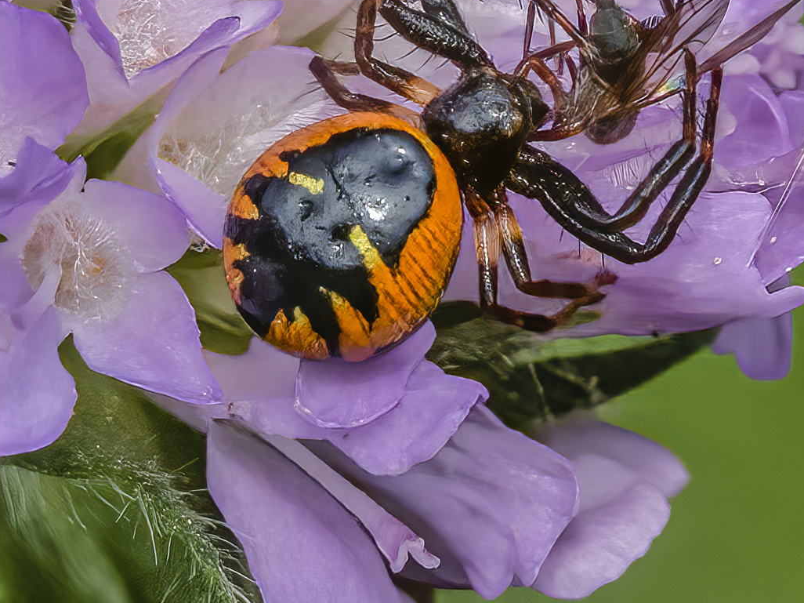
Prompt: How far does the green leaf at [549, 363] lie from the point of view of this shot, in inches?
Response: 1.5 inches

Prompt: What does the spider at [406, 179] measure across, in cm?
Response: 0.7 centimetres

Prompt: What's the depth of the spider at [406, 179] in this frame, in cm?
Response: 3.3 centimetres

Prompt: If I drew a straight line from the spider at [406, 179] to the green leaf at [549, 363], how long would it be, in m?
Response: 0.008 metres

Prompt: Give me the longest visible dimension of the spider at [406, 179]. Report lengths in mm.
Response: 10 millimetres

